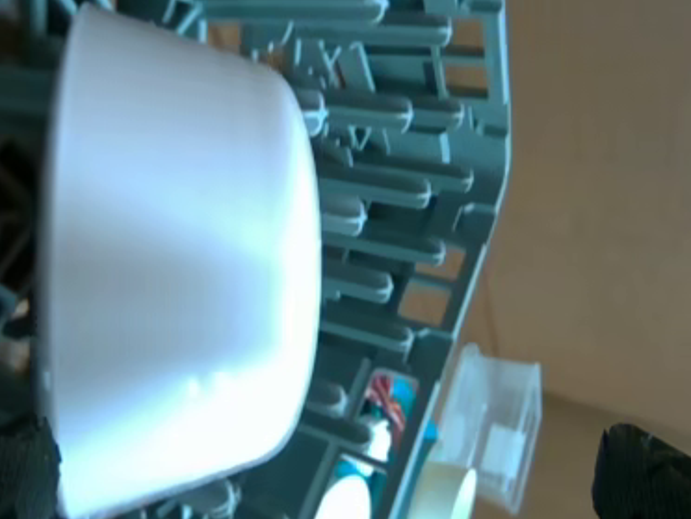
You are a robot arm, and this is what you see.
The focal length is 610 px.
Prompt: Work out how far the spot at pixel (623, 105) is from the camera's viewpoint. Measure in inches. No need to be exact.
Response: approximately 21 inches

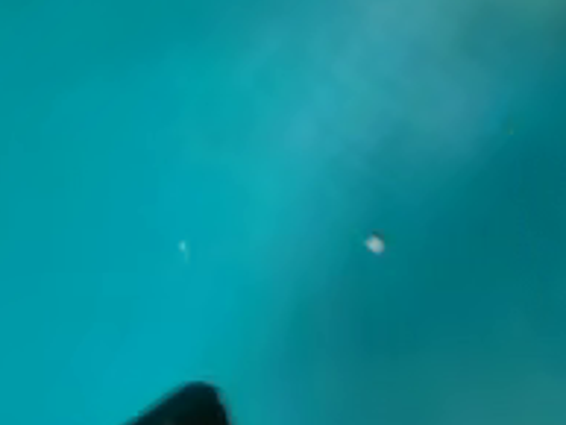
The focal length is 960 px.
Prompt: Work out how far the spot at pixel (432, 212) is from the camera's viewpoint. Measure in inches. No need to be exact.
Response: approximately 7 inches

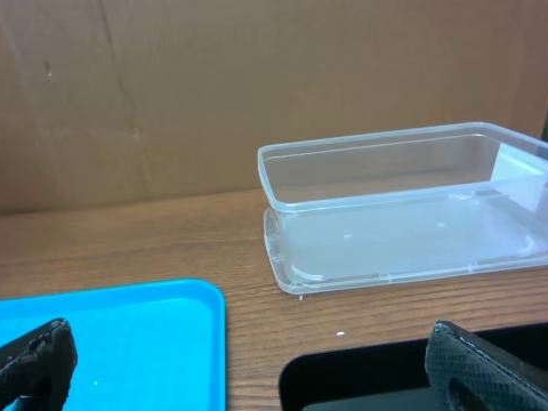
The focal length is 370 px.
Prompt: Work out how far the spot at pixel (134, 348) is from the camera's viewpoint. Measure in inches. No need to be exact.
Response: approximately 13 inches

